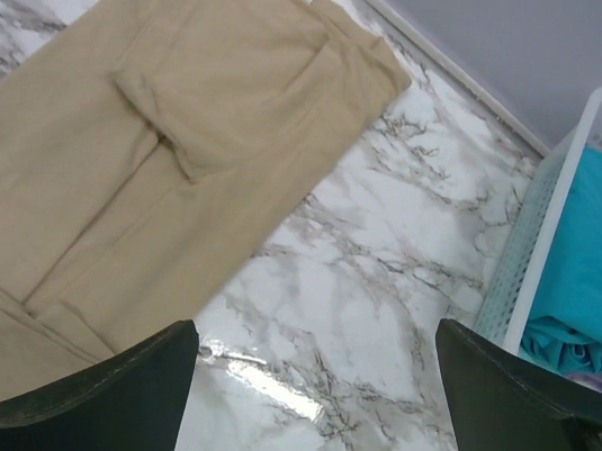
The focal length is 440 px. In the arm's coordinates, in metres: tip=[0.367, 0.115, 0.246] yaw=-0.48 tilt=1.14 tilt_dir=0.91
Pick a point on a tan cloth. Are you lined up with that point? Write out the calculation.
Tan cloth: at (143, 152)
Spot straight below the gripper: (221, 359)
Gap right in the image ≈ -0.072 m
Gap up in the image ≈ 0.164 m
Image right, in the arm's axes = (cos(yaw), sin(yaw)) = (cos(-0.48), sin(-0.48)) = (0.887, -0.462)
Image up, in the arm's axes = (-sin(yaw), cos(yaw)) = (0.462, 0.887)
Move = gap right × image right + gap up × image up = -0.072 × (0.887, -0.462) + 0.164 × (0.462, 0.887) = (0.012, 0.179) m
New position = tip + move = (0.367, 0.115) + (0.012, 0.179) = (0.379, 0.294) m
Length of the move = √(0.012² + 0.179²) = 0.179 m
Lined up (within 0.02 m)? 0.179 ≥ 0.02, so no
